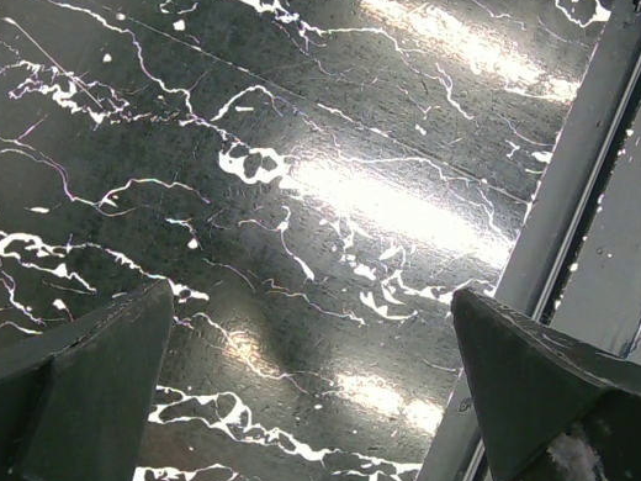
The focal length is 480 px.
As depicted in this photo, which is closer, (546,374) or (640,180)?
(546,374)

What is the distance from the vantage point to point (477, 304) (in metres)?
0.131

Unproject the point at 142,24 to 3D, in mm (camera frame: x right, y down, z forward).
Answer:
(-111, -134, 295)

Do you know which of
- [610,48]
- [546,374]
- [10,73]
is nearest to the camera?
[546,374]

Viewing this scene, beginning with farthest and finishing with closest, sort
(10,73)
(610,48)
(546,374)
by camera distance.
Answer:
(610,48)
(10,73)
(546,374)

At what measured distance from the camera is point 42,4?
28.9cm

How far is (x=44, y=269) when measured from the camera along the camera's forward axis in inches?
11.67

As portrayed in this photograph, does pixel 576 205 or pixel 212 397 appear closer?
pixel 212 397

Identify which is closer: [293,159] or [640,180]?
[293,159]

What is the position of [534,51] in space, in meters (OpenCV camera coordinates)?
(0.144, -0.127, 0.319)

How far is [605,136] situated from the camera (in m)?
0.329

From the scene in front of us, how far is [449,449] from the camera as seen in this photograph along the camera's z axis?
0.330m

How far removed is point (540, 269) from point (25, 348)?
1.044 feet

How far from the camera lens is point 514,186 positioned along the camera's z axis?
0.322m

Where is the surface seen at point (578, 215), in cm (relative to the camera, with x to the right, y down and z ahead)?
(17.9, -1.8, 33.0)

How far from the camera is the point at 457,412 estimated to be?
0.328 m

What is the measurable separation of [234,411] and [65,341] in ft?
0.775

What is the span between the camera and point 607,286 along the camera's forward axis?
1.079 ft

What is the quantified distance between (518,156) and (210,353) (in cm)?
24.1

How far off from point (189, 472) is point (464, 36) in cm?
33.7

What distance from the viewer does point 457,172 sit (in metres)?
0.318

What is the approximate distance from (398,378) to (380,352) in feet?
0.072

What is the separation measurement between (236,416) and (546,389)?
0.838 ft
